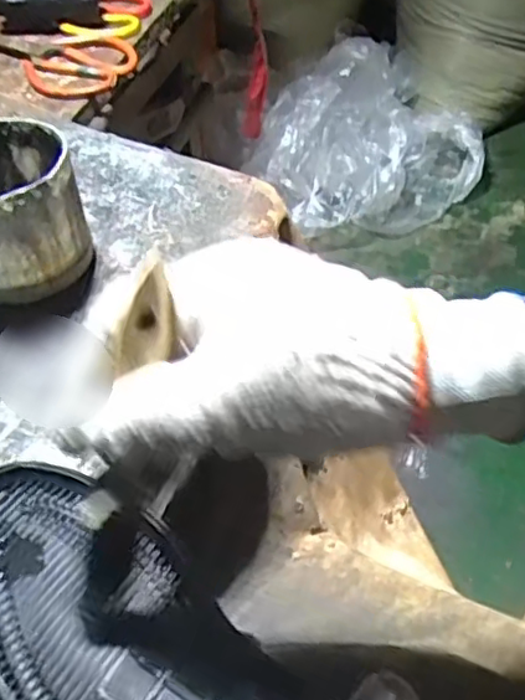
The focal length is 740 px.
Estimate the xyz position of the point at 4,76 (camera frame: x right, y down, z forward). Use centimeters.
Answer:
(-26.3, -27.9, 74.5)

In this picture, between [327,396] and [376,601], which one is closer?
[327,396]

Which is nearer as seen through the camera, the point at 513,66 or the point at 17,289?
the point at 17,289

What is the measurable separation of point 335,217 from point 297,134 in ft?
0.514

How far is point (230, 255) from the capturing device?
28.3 cm

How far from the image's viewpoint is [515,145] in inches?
58.32

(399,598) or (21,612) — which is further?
(399,598)

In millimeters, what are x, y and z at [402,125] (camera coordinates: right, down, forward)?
(263, -420, 1362)

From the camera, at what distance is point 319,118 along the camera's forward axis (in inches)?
48.97

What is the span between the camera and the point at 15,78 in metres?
0.740

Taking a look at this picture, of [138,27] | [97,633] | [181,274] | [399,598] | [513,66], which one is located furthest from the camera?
[513,66]

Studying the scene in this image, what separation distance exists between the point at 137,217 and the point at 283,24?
3.469ft

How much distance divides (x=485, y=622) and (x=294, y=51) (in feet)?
4.301

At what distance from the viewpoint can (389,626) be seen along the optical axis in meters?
0.435

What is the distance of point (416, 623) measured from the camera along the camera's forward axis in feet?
1.401

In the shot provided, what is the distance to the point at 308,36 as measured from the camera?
1.480 m

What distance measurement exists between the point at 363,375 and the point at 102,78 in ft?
1.932

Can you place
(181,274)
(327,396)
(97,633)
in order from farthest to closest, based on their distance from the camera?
(97,633) > (181,274) > (327,396)

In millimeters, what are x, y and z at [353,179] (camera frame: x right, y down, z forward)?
(155, -292, 1248)

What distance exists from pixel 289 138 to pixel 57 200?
874mm

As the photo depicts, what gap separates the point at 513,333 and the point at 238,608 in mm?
289

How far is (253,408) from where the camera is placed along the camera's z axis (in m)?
0.236

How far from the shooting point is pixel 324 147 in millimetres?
1242
